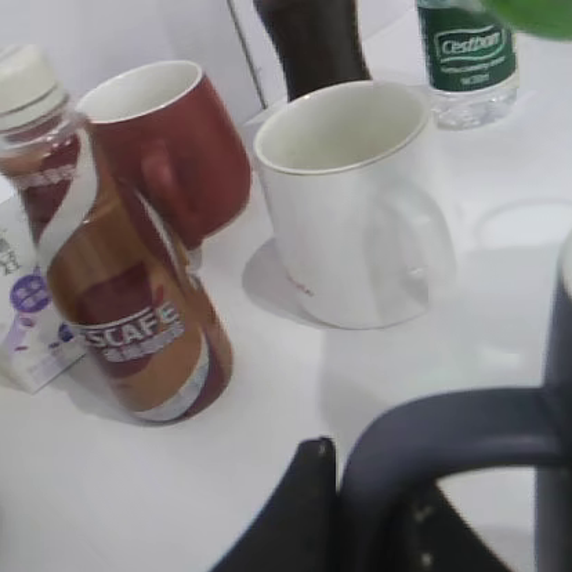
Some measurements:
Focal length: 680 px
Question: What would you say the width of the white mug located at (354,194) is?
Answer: 2.9 in.

